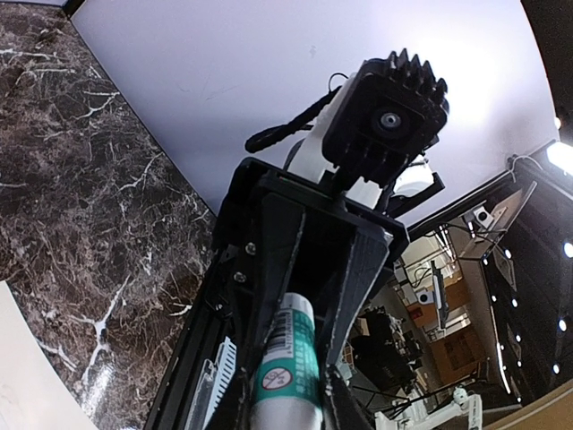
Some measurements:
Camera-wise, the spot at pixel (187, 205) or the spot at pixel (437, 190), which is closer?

Going with the spot at pixel (437, 190).

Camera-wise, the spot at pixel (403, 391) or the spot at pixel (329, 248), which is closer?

Going with the spot at pixel (329, 248).

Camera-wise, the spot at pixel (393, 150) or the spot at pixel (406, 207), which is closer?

Going with the spot at pixel (393, 150).

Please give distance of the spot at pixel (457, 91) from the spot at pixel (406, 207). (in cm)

The distance is about 36.3 centimeters.

